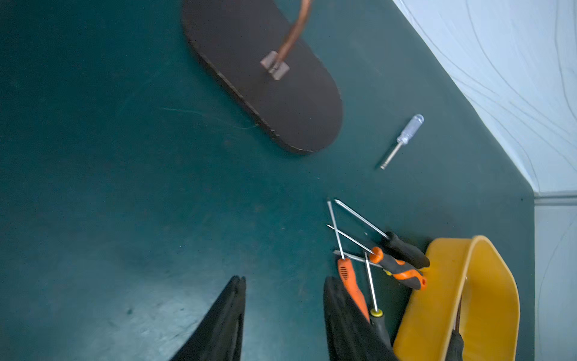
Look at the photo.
Question: How far is the screwdriver at (415, 122) beyond where the jaws currently end, along the gripper axis? Roughly is fine. Answer in a sentence.
Answer: Projected onto the approach axis, the distance from the fingertips to the screwdriver at (415, 122) comes to 295 millimeters.

Question: how much do we translate the arm in the plane at right angles to the fingers to target the screwdriver at (415, 122)
Roughly is fine. Answer in a sentence.
Answer: The planar move that aligns the end effector with the screwdriver at (415, 122) is 230 millimeters right and 6 millimeters up.

